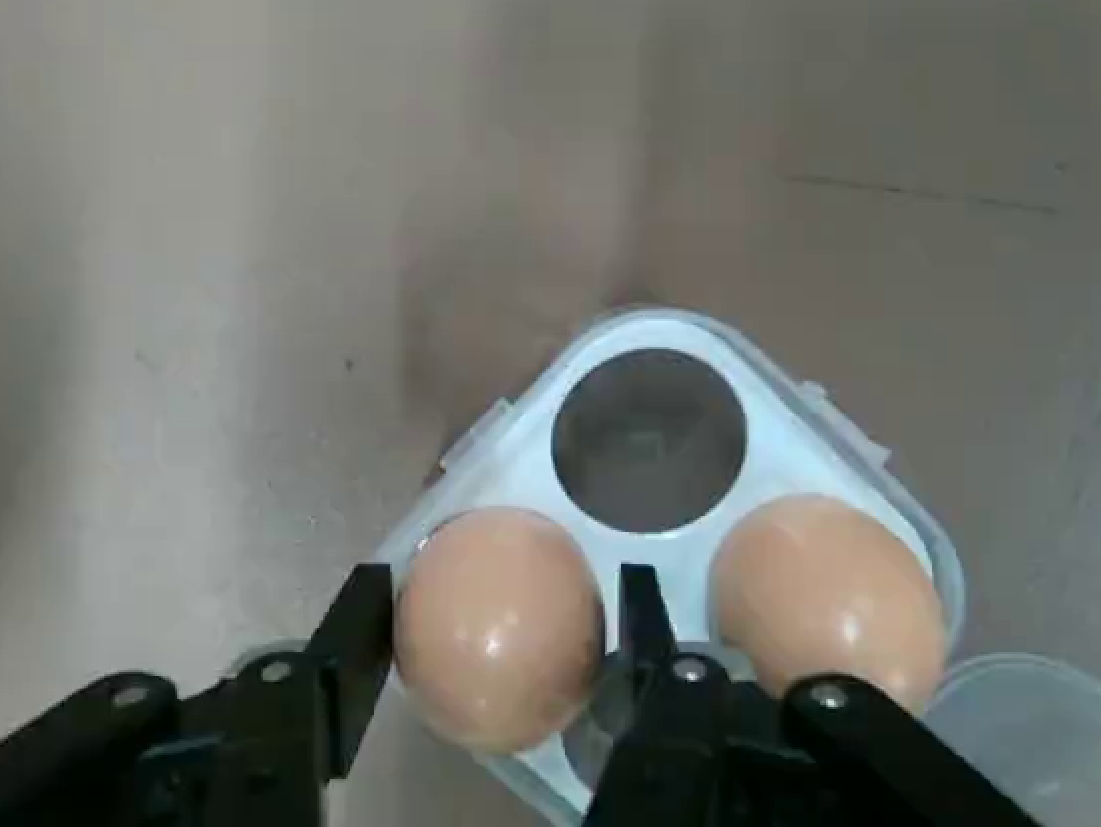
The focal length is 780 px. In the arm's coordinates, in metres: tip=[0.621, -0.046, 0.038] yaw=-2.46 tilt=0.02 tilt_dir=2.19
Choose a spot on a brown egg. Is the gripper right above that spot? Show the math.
Brown egg: pixel (496, 624)
Where the gripper would land: (512, 610)
Offset right in the image ≈ 0.000 m
Offset up in the image ≈ 0.011 m
Image right, in the arm's axes = (cos(yaw), sin(yaw)) = (cos(-2.46), sin(-2.46)) = (-0.777, -0.630)
Image up, in the arm's axes = (-sin(yaw), cos(yaw)) = (0.630, -0.777)
Move = offset right × image right + offset up × image up = 0.000 × (-0.777, -0.630) + 0.011 × (0.630, -0.777) = (0.007, -0.009) m
New position = tip + move = (0.621, -0.046) + (0.007, -0.009) = (0.628, -0.055) m
Length of the move = √(0.007² + (-0.009)²) = 0.011 m
Lined up (within 0.02 m)? 0.011 < 0.02, so yes
